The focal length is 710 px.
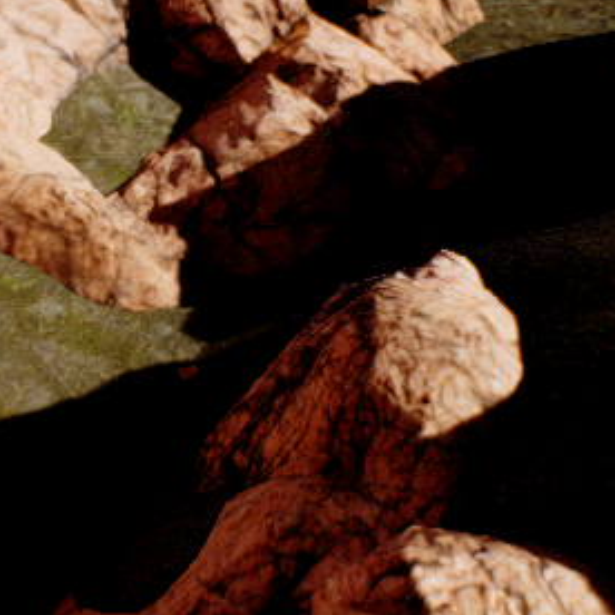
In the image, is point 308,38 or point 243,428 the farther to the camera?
point 308,38

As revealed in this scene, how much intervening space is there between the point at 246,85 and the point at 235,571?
60.2ft

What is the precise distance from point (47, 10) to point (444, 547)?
77.3 feet

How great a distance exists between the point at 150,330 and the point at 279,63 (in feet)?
36.6

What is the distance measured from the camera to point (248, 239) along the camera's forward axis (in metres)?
20.1

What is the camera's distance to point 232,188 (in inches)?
814

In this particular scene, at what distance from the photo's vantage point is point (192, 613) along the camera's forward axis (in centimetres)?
843

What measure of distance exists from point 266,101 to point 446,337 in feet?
46.8

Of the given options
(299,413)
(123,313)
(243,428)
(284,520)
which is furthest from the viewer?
(123,313)

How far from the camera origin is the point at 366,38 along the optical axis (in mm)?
26846

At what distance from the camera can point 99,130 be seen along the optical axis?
22686 mm

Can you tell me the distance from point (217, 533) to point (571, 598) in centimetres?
511

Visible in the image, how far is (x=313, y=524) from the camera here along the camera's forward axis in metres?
8.68

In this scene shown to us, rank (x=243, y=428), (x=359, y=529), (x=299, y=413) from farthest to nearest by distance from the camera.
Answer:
(x=243, y=428) → (x=299, y=413) → (x=359, y=529)

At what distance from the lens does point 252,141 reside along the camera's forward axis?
20792mm

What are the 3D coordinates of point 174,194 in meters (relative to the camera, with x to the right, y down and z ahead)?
(-4.04, -3.38, 20.65)

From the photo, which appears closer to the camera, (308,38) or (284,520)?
(284,520)

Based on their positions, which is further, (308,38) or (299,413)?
(308,38)

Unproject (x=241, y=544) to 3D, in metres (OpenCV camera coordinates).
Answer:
(-0.88, 2.84, 8.94)

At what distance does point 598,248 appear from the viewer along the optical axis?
1297 cm

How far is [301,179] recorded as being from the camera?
20629mm

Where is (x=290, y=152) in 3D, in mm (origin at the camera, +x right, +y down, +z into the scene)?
(-622, -4554, 20713)

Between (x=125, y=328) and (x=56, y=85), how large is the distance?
1067 centimetres
